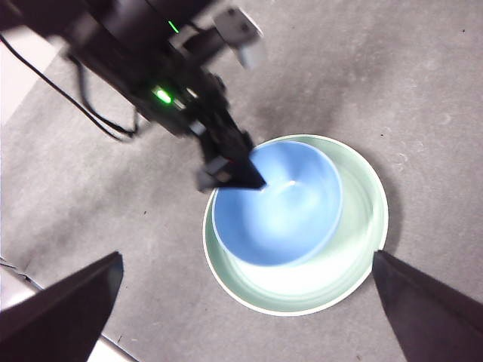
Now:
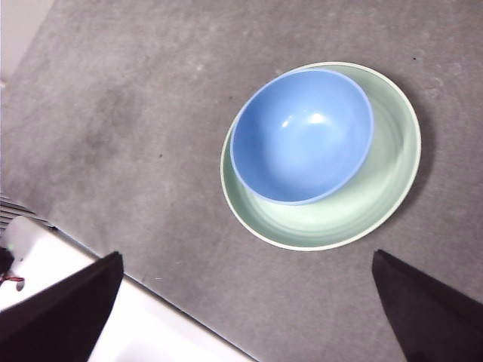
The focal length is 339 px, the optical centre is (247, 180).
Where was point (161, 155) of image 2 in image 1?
[145, 212]
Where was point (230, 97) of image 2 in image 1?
hidden
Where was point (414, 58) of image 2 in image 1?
[382, 134]
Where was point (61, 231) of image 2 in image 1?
[38, 285]
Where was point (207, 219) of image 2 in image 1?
[187, 279]
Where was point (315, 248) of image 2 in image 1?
[292, 313]
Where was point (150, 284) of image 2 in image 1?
[125, 346]
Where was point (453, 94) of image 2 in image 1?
[417, 169]
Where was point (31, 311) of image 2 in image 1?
on the gripper
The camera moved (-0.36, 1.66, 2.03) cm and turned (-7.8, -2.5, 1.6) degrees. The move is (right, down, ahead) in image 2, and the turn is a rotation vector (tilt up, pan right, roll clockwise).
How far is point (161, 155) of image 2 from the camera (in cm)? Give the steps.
In image 1: (145, 212)
Lens distortion: small
Without the rotation = (145, 212) rotated by (7.8, 2.5, -1.6) degrees = (162, 168)
Shift in y = 168 - 155 = 13 px
Pixels from centre = 168 - 180 = -12 px
Depth = (focal length * move down - pixels from centre * move ahead) / shift = (339 * 1.66 - (-12) * 2.03) / 13 = (562.74 - (-24.36)) / 13 = 587.1 / 13 = 45.2 cm
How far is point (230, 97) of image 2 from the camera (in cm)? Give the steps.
In image 1: hidden, so can't triangulate
Estimated depth ~ 43.6 cm
